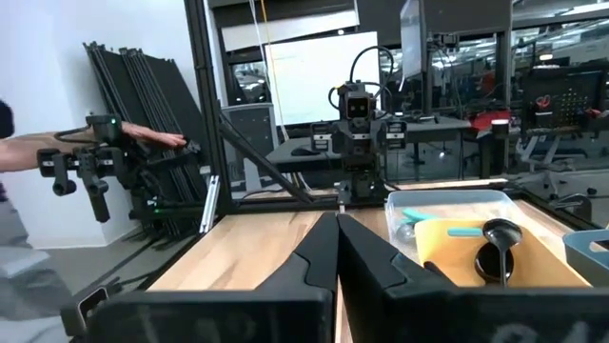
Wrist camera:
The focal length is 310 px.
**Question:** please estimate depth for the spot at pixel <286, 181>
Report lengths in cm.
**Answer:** 78.0 centimetres

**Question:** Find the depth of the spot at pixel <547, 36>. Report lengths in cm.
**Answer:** 330.8 centimetres

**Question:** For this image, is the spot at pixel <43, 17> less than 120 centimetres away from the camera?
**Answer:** no

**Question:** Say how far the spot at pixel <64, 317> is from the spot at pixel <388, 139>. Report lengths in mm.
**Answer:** 566 millimetres

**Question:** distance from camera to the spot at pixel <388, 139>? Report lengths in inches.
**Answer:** 23.9 inches

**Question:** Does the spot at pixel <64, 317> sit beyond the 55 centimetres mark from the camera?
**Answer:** no

